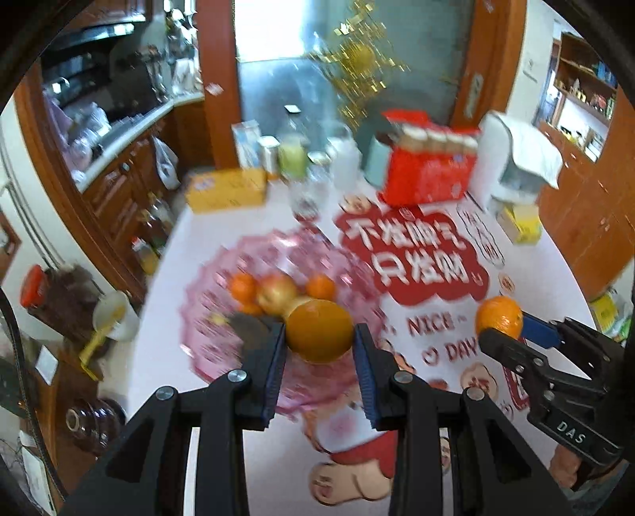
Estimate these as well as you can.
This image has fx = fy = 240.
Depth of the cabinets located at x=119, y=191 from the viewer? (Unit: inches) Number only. 38.6
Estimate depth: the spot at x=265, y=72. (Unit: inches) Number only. 17.6
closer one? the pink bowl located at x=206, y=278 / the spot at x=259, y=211 pink bowl located at x=206, y=278
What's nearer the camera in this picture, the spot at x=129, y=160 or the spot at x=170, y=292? spot at x=170, y=292
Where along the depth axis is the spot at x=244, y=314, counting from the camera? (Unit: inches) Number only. 11.5
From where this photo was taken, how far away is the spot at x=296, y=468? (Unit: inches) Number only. 9.4
